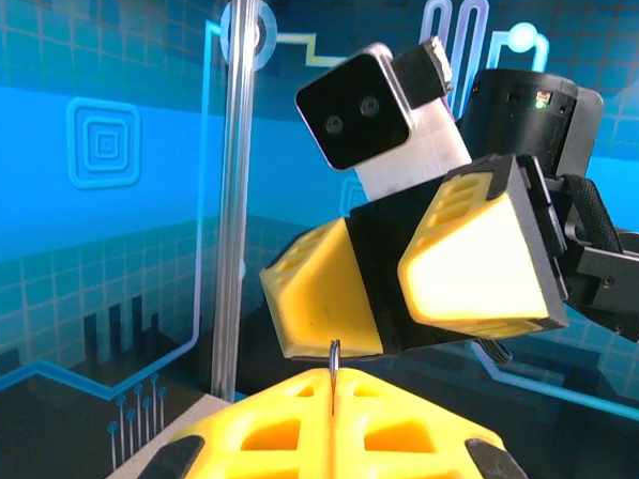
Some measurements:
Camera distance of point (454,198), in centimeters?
Depth: 13.2 cm.
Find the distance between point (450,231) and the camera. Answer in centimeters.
Its depth is about 10.7 cm.
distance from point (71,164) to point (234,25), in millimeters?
Best guess: 392 mm.
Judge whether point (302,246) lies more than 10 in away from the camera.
no
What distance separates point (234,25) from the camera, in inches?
It's 29.0 in away.
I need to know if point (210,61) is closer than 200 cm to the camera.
yes
